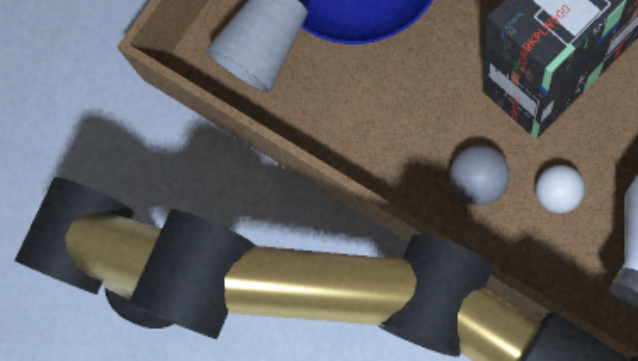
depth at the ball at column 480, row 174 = 83.2 cm
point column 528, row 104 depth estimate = 83.4 cm
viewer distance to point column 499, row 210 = 87.3 cm
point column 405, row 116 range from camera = 91.1 cm
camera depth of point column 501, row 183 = 83.7 cm
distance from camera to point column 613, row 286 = 73.9 cm
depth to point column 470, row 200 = 84.6 cm
